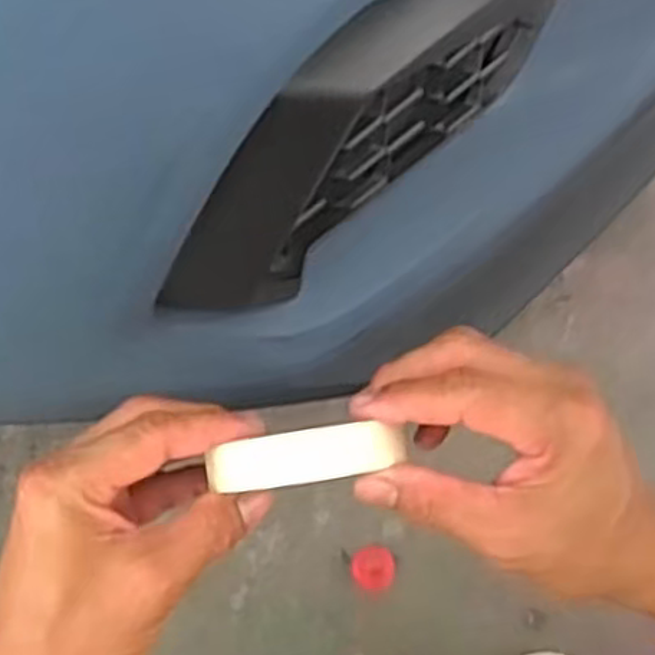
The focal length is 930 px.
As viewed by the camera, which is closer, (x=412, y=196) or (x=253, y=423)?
(x=253, y=423)

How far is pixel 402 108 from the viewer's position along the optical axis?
0.541m

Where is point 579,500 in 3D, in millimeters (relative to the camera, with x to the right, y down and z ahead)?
(95, 65, 352)

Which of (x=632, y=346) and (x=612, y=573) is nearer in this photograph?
(x=612, y=573)

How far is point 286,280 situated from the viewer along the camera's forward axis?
0.538 metres

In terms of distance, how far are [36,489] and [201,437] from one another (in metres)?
0.063

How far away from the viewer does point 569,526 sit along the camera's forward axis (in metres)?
0.353

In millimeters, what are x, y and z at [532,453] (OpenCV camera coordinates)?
(76, 47, 349)

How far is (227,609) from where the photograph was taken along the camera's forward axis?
0.726 meters

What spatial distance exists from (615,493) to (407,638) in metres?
0.422

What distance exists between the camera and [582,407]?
1.140 ft

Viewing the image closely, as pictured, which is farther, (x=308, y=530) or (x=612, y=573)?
(x=308, y=530)

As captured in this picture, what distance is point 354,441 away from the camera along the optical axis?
35.9cm

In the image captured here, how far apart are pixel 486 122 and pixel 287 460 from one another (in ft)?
1.061

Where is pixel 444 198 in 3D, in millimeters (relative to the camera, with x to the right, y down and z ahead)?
(75, -83, 606)

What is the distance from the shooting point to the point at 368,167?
55.1cm

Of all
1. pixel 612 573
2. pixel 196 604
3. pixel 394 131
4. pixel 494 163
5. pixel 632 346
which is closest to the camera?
pixel 612 573

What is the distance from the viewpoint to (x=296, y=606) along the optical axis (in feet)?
2.406

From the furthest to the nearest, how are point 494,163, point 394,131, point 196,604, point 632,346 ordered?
point 632,346
point 196,604
point 494,163
point 394,131

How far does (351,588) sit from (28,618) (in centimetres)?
45.0

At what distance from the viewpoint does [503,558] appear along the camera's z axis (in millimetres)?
356

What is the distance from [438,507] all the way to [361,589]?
40.8cm

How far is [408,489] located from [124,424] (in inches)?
4.38
